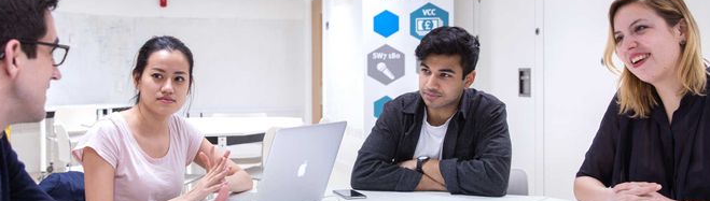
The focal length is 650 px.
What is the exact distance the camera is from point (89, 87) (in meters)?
8.74

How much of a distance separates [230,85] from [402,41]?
15.3ft

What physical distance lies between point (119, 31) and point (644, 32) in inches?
321

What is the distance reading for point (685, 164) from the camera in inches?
79.5

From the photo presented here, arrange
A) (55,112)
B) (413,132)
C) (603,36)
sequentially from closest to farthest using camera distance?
(413,132), (603,36), (55,112)

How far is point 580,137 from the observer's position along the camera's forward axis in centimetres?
463

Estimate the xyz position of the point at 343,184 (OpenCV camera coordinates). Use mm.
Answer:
(-133, 890, 6927)

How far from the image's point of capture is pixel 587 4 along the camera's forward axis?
4544 mm

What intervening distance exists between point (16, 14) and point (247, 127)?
4665 mm

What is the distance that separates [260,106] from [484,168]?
7.79 metres

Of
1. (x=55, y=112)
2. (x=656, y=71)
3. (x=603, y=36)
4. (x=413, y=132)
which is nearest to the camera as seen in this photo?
(x=656, y=71)

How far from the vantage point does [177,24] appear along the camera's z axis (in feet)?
30.9

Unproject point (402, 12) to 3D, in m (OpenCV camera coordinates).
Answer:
(0.40, -0.76, 5.67)

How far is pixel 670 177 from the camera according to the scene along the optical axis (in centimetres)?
209

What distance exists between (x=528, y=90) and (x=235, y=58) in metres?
5.58

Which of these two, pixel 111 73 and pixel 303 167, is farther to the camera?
pixel 111 73

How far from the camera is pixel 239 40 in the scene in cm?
974

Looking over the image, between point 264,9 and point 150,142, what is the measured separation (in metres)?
7.73

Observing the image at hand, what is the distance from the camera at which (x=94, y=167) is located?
211 cm

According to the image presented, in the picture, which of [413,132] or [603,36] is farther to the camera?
[603,36]

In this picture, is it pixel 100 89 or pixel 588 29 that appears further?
pixel 100 89

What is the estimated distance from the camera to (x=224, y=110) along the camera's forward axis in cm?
969

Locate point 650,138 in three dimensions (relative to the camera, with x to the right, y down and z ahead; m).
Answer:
(0.91, 0.12, 2.10)
